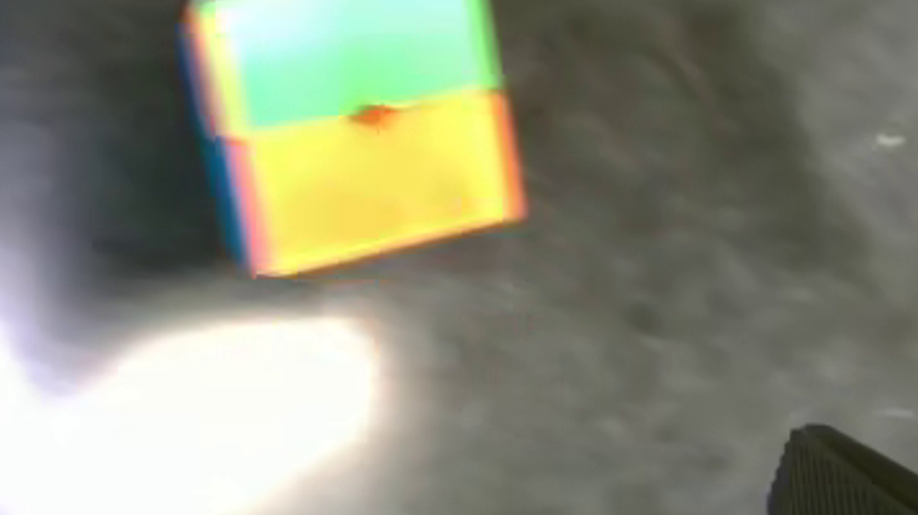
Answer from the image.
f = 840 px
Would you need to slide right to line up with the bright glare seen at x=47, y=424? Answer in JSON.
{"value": false}
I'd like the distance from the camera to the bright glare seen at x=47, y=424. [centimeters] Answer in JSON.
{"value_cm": 18.9}
